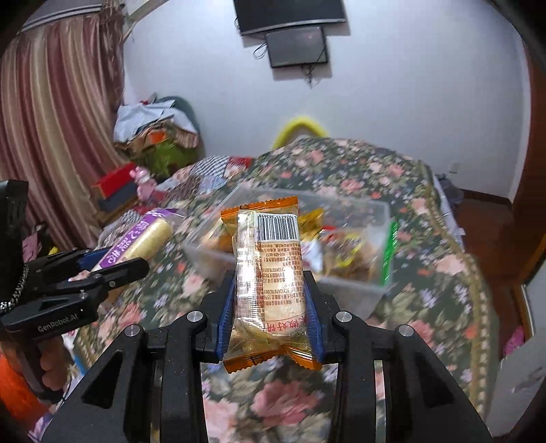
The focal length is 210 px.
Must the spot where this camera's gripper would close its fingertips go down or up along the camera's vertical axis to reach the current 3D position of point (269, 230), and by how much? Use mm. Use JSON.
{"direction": "up", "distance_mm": 34}

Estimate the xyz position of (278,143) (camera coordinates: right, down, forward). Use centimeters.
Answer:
(9.3, -64.3, 154.4)

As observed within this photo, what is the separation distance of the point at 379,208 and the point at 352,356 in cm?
28.1

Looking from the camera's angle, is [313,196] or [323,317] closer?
[323,317]

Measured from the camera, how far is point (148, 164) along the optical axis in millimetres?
1454

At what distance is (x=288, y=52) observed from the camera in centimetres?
102.4

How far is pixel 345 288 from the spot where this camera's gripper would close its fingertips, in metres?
0.10

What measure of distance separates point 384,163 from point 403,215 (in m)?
0.22

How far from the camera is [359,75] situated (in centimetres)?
104.2

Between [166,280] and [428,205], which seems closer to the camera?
[166,280]

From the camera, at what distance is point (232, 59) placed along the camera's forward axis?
47.25 inches

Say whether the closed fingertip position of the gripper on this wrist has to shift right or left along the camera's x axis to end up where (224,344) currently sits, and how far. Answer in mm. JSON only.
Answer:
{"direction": "left", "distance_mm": 18}

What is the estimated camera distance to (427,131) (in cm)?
108.5

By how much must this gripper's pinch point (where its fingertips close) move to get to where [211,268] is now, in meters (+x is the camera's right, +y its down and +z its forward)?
(-0.077, 0.022, 0.150)

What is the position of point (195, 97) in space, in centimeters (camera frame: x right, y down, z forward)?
(-60.8, -109.3, 148.0)

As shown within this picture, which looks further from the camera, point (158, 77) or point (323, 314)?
point (158, 77)

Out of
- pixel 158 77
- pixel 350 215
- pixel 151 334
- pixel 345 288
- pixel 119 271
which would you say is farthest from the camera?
pixel 158 77

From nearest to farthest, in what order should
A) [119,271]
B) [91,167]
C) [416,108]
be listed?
1. [119,271]
2. [416,108]
3. [91,167]

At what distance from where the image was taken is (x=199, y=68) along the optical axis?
4.252 ft

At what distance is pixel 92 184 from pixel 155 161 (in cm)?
60.2

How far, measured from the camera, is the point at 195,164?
1.15 m

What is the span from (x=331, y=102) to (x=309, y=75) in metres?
0.25

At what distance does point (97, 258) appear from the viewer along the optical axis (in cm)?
15.3

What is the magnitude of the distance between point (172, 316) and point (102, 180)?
109.6 centimetres

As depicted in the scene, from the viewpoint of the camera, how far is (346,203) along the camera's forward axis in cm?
30.6

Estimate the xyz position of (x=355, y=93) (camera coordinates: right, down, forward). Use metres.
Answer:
(0.600, -0.904, 1.139)

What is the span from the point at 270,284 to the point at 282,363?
163 millimetres
